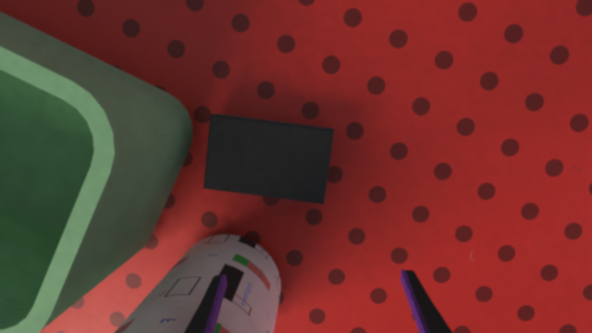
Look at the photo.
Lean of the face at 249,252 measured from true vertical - 0 degrees
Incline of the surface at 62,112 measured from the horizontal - 0 degrees
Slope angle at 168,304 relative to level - 90 degrees
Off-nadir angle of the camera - 8 degrees
